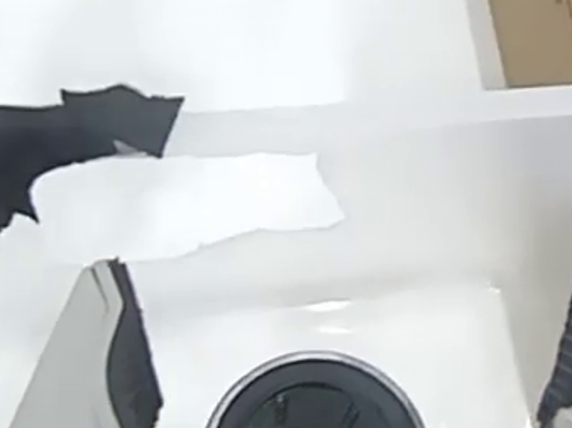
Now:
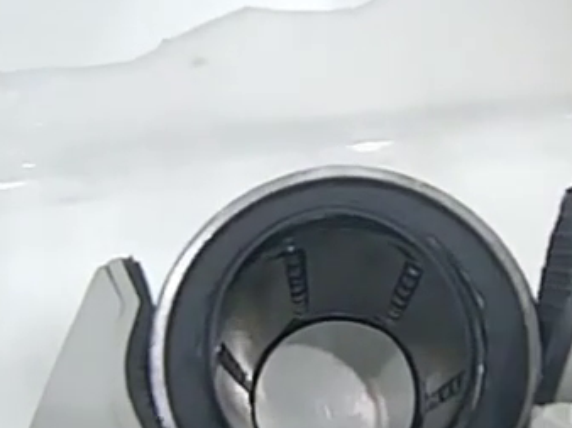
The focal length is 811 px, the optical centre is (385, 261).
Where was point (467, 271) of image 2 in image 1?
[389, 413]
